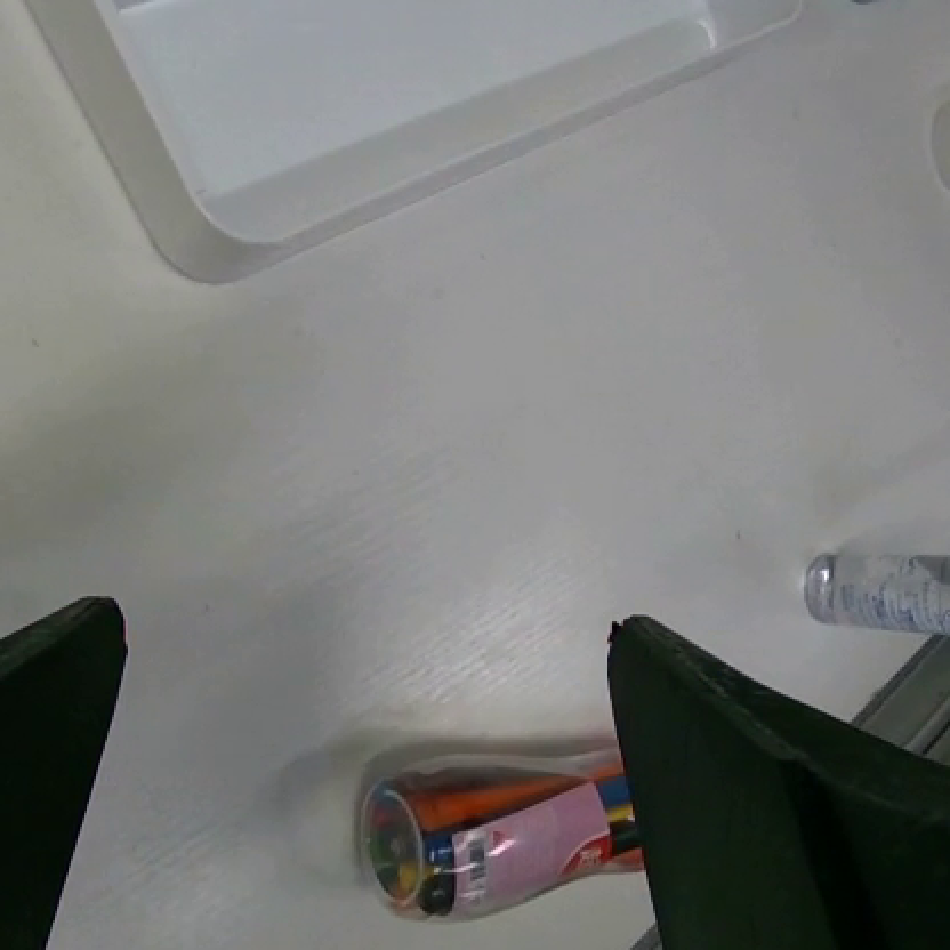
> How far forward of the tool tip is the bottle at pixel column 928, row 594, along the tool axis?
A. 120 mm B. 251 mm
A. 120 mm
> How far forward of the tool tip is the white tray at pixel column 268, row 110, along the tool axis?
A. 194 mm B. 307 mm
A. 194 mm
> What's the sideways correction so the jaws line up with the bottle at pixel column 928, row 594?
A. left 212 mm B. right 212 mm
B. right 212 mm
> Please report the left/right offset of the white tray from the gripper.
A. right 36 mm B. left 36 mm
B. left 36 mm
